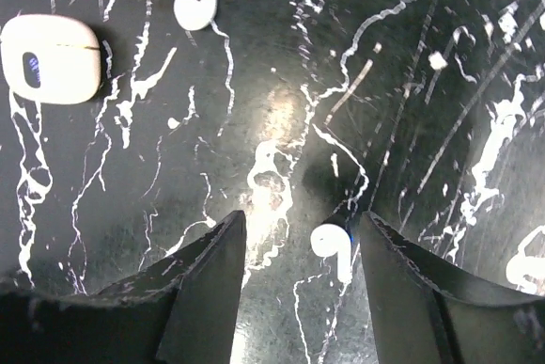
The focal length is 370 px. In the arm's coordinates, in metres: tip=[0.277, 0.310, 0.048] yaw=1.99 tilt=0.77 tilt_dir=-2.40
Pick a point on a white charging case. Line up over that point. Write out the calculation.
White charging case: pixel (51, 51)
Spot straight below the gripper: (323, 200)
Error right in the picture ≈ -0.133 m
Error up in the picture ≈ 0.075 m
Picture right, in the arm's axes = (cos(yaw), sin(yaw)) = (cos(1.99), sin(1.99)) = (-0.407, 0.913)
Picture up, in the arm's axes = (-sin(yaw), cos(yaw)) = (-0.913, -0.407)
Move = error right * picture right + error up * picture up = -0.133 * (-0.407, 0.913) + 0.075 * (-0.913, -0.407) = (-0.014, -0.152) m
New position = tip + move = (0.277, 0.310) + (-0.014, -0.152) = (0.263, 0.158) m
Length of the move = sqrt((-0.014)^2 + (-0.152)^2) = 0.153 m
Lined up before the move (within 0.02 m)? 0.153 >= 0.02, so no
